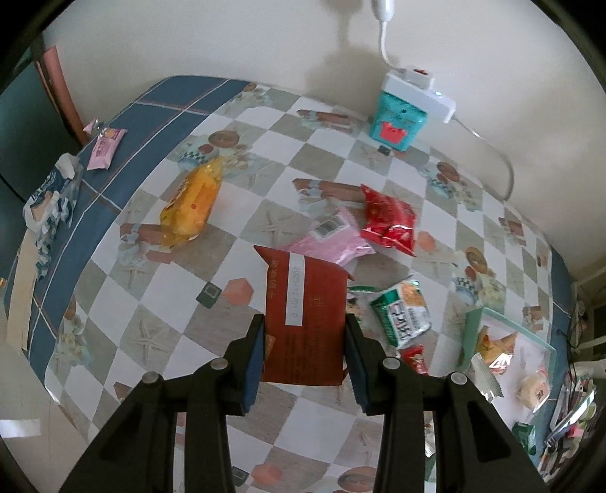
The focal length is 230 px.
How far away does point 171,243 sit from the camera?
0.723 feet

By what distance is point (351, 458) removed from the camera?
6.94 inches

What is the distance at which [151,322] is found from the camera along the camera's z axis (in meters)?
0.206

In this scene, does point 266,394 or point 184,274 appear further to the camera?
point 184,274

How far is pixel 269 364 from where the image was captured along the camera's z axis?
104 millimetres

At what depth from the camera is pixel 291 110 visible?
350mm

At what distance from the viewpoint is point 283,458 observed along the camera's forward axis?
0.172 metres

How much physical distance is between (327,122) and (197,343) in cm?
37.9

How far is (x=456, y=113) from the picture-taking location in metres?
0.279

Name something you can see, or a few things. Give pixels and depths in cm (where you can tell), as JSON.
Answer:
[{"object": "blue-white bag", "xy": [49, 201]}, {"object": "dark red snack packet", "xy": [305, 319], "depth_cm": 10.8}, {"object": "bright red packet", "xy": [390, 220], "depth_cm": 23.6}, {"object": "pink packet", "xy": [333, 237], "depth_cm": 22.5}, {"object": "yellow packet", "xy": [191, 201], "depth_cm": 21.1}]

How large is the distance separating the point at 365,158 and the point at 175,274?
1.007ft

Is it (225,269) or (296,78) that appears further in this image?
(296,78)

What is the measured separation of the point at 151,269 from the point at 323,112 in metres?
0.370

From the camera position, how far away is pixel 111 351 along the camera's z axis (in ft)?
0.603

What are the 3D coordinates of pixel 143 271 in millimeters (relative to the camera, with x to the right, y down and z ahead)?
(-183, 13, 224)

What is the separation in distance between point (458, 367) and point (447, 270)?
129 millimetres

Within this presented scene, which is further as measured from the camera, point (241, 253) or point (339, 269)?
point (241, 253)

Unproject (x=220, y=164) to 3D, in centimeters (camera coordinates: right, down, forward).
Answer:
(-9.3, -11.0, 23.8)
